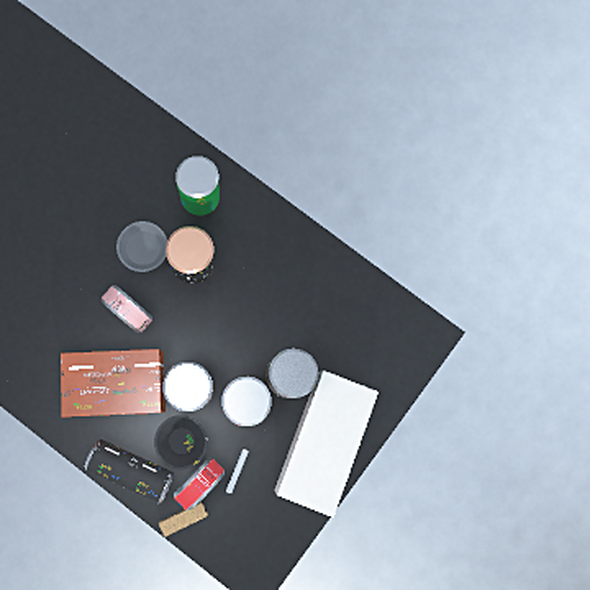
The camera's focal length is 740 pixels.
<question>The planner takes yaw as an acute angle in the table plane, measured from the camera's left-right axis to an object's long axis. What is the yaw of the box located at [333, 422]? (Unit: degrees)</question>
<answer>69</answer>
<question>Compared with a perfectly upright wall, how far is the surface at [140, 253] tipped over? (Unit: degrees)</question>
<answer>89</answer>
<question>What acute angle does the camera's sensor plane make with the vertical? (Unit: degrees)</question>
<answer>81</answer>
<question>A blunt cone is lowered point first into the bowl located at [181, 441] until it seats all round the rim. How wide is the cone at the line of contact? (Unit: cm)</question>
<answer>7.6</answer>
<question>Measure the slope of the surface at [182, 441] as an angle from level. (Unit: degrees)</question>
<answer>1</answer>
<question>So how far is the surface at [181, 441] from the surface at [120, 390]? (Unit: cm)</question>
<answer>14.2</answer>
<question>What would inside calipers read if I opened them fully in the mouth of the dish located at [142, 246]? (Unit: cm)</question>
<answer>7.7</answer>
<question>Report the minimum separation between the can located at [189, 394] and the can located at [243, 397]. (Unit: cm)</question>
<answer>1.7</answer>
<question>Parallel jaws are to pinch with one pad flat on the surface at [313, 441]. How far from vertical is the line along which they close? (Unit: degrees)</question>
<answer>0</answer>
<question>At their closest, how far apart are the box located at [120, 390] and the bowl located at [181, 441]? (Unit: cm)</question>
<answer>1.2</answer>
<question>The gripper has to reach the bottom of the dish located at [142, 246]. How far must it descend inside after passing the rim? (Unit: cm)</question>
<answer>1.3</answer>
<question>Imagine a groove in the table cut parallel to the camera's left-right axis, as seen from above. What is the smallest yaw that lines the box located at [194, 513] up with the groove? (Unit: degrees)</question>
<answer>26</answer>
